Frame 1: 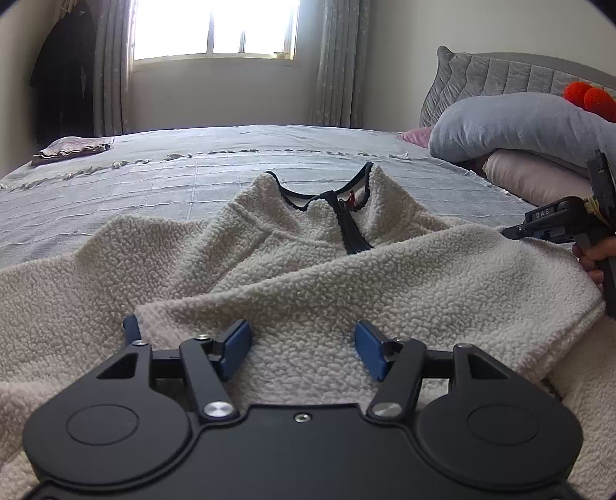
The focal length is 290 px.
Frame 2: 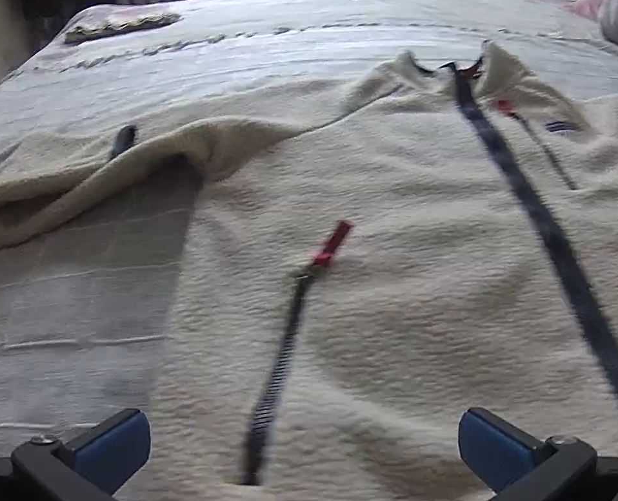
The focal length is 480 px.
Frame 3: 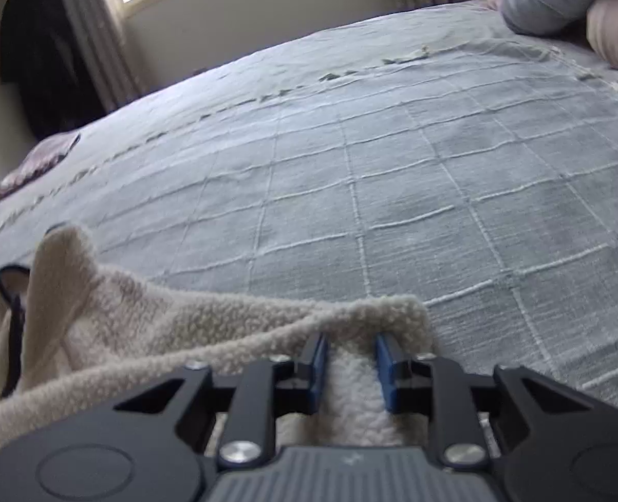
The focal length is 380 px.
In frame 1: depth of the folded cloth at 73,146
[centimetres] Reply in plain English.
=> Roughly 70.3 cm.
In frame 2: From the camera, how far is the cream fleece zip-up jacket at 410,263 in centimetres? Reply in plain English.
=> The depth is 31.5 cm.
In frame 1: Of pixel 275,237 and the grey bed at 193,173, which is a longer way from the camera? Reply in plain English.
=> The grey bed at 193,173, by depth.
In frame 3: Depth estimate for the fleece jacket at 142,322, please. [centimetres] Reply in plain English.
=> About 20.8 cm.
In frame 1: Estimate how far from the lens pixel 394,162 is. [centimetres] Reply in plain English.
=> Depth: 72.7 cm.
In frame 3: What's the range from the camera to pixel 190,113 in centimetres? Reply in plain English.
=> 68.0 cm from the camera.
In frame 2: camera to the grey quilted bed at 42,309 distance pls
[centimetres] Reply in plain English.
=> About 31.6 cm from the camera.
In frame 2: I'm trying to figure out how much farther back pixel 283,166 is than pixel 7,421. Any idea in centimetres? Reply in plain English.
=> 18.6 cm, approximately.
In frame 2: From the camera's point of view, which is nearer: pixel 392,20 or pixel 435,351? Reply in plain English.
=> Pixel 435,351 is in front.
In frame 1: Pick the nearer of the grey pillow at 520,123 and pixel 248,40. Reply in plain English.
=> The grey pillow at 520,123 is closest.
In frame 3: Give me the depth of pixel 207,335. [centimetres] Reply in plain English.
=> I'd estimate 18.5 cm.
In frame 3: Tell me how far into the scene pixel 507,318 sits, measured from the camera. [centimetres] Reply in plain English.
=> I'd estimate 15.5 cm.
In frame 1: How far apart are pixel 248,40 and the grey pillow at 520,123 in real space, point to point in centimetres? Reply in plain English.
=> Roughly 222.5 cm.
